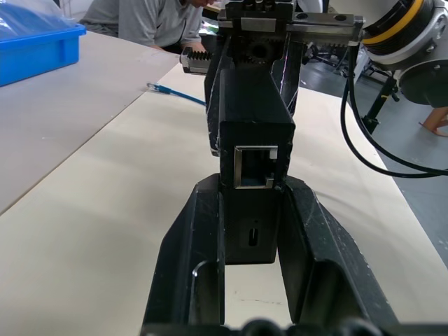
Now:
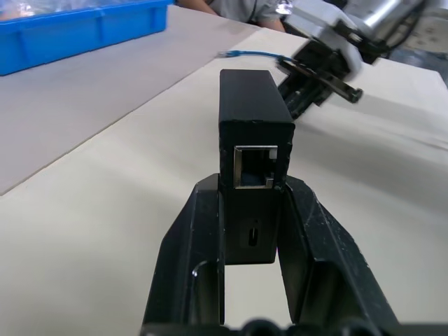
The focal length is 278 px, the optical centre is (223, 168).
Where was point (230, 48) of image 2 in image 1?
[158, 82]
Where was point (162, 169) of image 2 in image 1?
[94, 259]
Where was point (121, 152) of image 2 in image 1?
[36, 242]
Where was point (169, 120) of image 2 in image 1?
[94, 185]
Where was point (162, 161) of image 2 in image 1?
[93, 246]
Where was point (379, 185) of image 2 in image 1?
hidden
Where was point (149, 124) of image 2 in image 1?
[70, 194]
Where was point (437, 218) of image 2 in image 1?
[377, 261]
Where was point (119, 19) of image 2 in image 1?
[18, 55]
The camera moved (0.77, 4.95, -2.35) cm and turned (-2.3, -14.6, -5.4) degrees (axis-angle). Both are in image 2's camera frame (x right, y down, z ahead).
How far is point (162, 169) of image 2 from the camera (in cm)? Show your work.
Match in image 1: (94, 259)
Lens distortion: small
With the camera's turn undone = (94, 259) rotated by (2.3, 14.6, 5.4) degrees = (167, 232)
Parallax in y = 232 − 169 = 63 px
Pixels from centre = 232 − 168 = 64 px
Depth = (focal length × move down − pixels from centre × move ahead) / parallax = (278 × 4.95 − 64 × (-2.35)) / 63 = (1376.1 − (-150.4)) / 63 = 1526.5 / 63 = 24.2 cm
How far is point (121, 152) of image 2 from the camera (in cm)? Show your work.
Match in image 1: (36, 242)
Lens distortion: small
With the camera's turn undone = (36, 242) rotated by (2.3, 14.6, 5.4) degrees = (122, 209)
Parallax in y = 209 − 152 = 57 px
Pixels from centre = 209 − 168 = 41 px
Depth = (focal length × move down − pixels from centre × move ahead) / parallax = (278 × 4.95 − 41 × (-2.35)) / 57 = (1376.1 − (-96.35)) / 57 = 1472.45 / 57 = 25.8 cm
